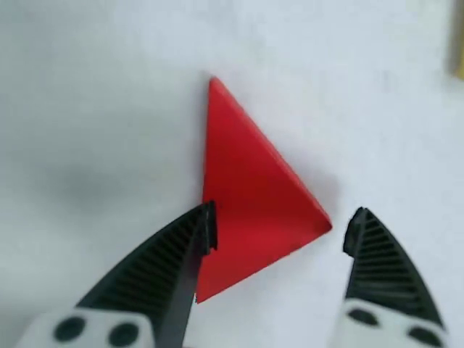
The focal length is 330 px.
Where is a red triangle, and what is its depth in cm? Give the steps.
Position in the image: (270, 217)
Edges: (203, 189), (312, 196)
Size in pixels = √((312 − 203)² + (196 − 189)²) = 109 px
Real size ≈ 4.0 cm
Depth = focal length × real size / size in pixels = 330 × 4.0 / 109 = 12.1 cm
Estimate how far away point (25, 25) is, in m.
0.104
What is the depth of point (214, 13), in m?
0.102
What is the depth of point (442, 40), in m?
0.104
